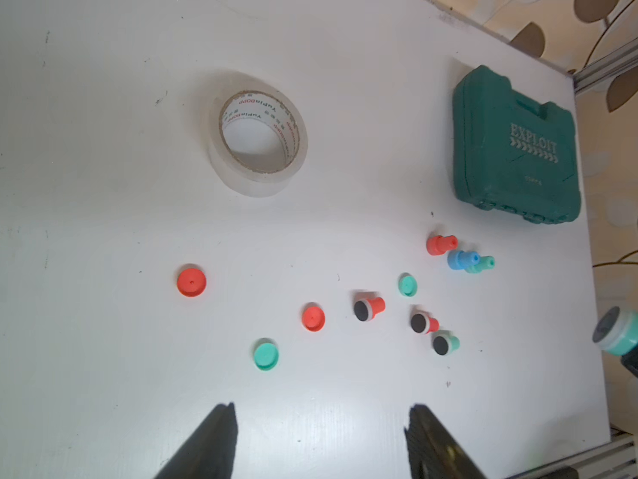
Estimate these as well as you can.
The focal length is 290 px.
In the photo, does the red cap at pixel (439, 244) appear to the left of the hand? No
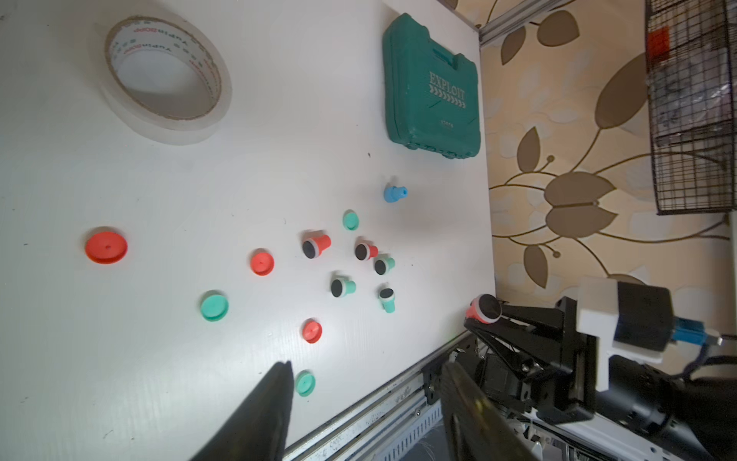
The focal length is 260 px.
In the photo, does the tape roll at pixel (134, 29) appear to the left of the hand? Yes
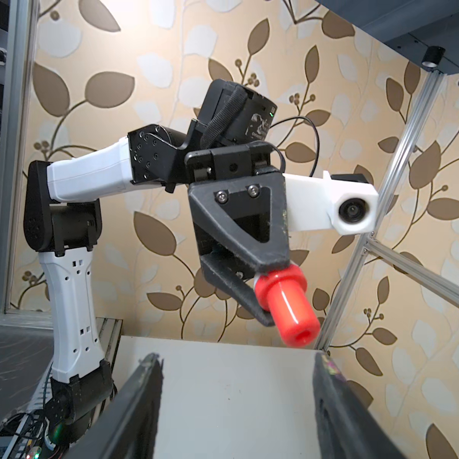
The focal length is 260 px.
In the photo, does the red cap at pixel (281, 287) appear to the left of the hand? No
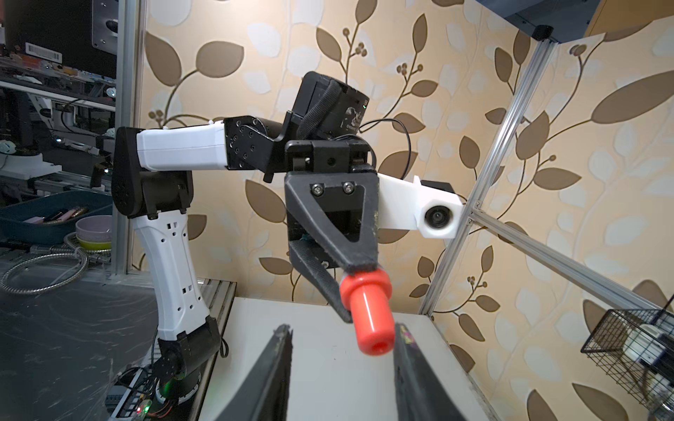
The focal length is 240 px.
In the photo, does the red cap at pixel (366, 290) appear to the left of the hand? No
